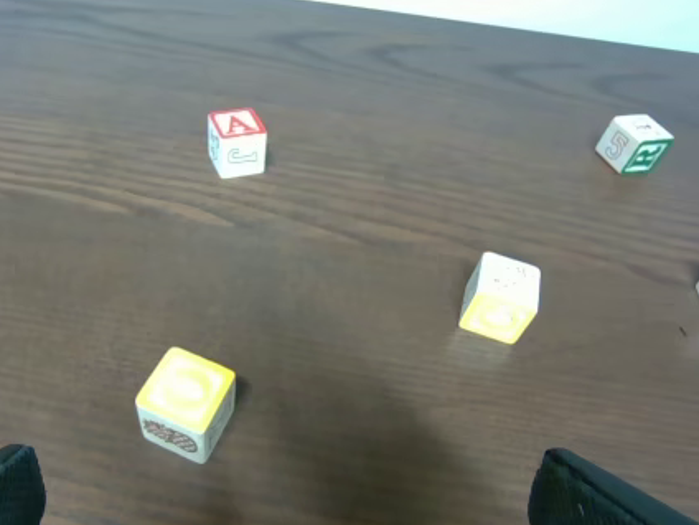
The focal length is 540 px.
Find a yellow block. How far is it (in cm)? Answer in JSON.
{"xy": [185, 390], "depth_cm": 20.7}
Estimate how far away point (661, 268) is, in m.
0.33
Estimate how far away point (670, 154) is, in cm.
41.2
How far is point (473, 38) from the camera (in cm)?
51.8
